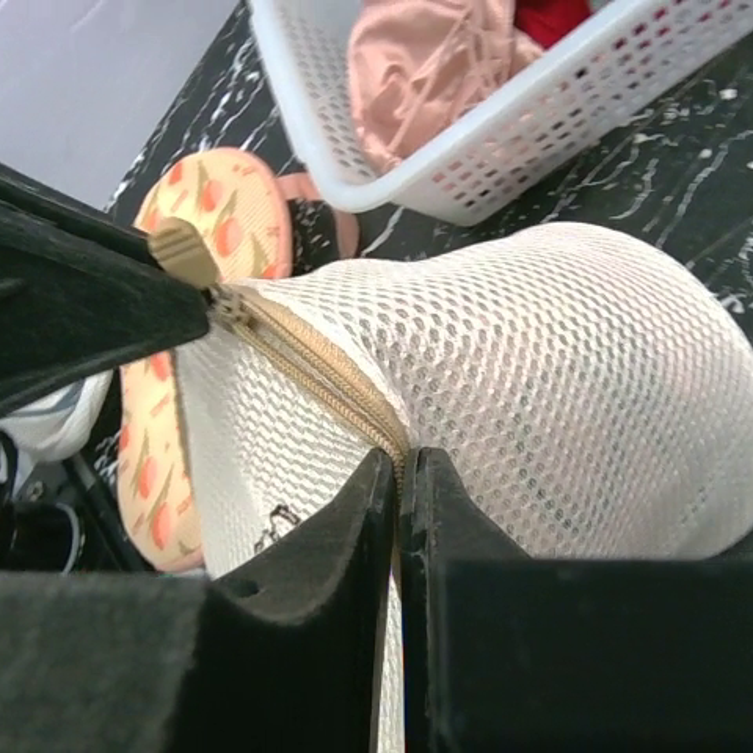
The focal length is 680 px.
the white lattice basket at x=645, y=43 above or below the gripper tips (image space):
Above.
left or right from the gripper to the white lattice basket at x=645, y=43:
Right.
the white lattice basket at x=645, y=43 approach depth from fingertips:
10 in.
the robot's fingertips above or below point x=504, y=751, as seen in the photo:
Above.
